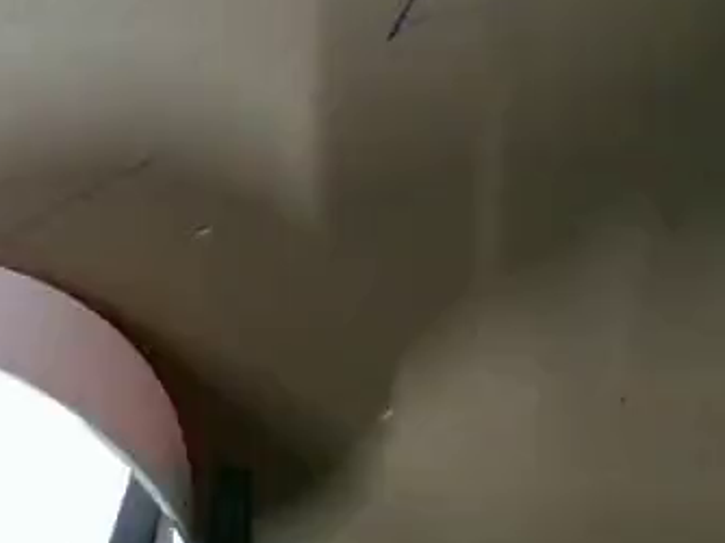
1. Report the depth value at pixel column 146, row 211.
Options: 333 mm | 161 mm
161 mm
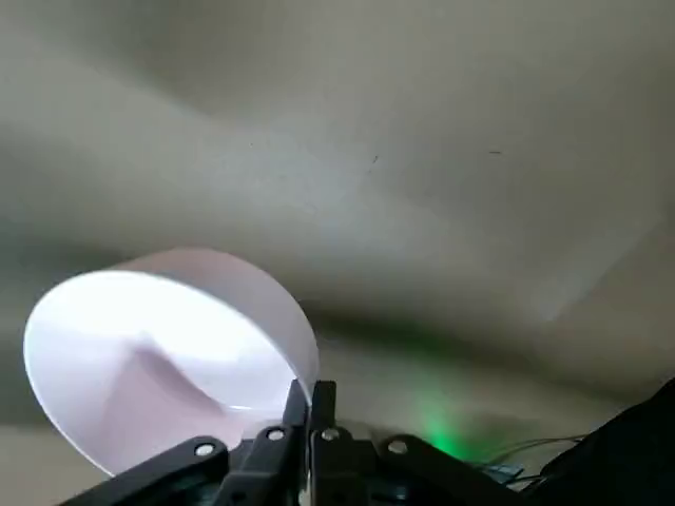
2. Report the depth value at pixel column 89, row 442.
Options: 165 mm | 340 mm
165 mm
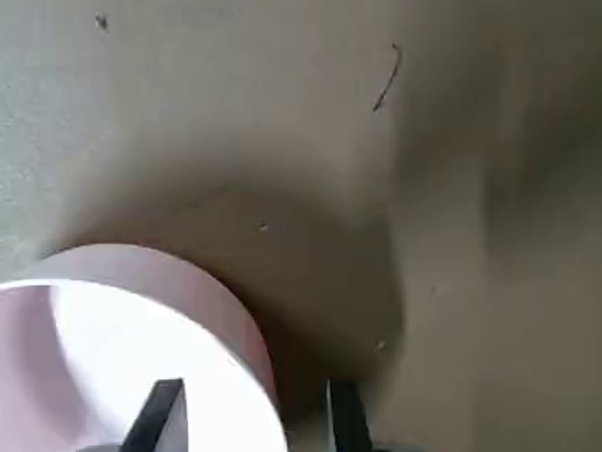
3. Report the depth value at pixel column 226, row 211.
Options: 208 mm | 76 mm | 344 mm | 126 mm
208 mm
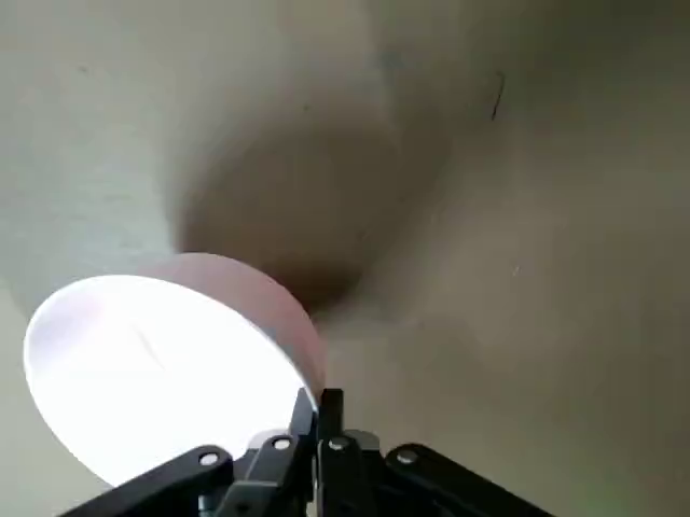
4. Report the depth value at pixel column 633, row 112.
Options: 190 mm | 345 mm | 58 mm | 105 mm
190 mm
